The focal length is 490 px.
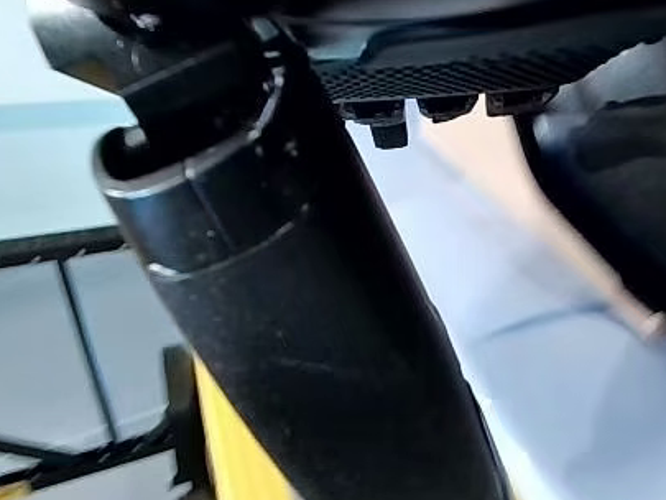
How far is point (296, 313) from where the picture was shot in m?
0.07

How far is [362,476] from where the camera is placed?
78 millimetres

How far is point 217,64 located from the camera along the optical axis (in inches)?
2.14

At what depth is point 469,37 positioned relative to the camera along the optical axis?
0.06 metres

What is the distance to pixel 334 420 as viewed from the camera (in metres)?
0.07

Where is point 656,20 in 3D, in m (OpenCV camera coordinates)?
(0.037, -0.026, 0.052)

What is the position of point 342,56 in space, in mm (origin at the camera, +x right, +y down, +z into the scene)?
(2, -26, 66)

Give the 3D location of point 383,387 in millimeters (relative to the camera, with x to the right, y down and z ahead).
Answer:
(8, 20, 71)

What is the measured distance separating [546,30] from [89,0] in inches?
1.97

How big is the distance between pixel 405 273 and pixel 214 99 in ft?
0.12

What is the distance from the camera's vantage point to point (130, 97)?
0.06 metres

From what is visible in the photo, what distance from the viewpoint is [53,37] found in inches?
2.25

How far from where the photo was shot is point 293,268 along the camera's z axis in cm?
6.2

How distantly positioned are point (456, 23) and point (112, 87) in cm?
4.0

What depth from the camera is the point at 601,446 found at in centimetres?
21.3

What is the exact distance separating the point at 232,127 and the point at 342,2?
0.060ft
